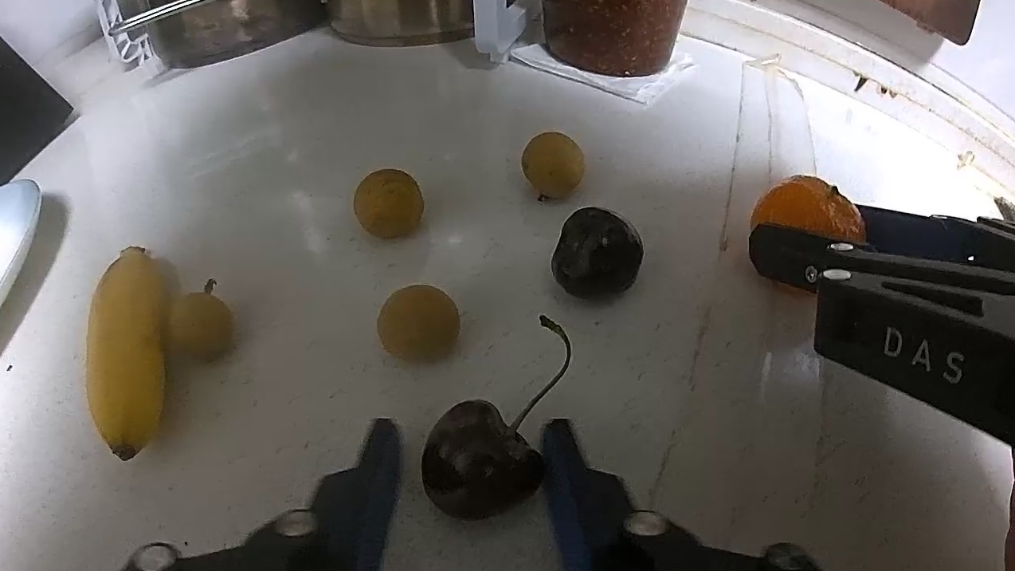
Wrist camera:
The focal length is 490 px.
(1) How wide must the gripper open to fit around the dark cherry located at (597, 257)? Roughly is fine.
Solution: 3 cm
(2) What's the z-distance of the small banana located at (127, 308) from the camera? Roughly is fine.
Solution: 14 cm
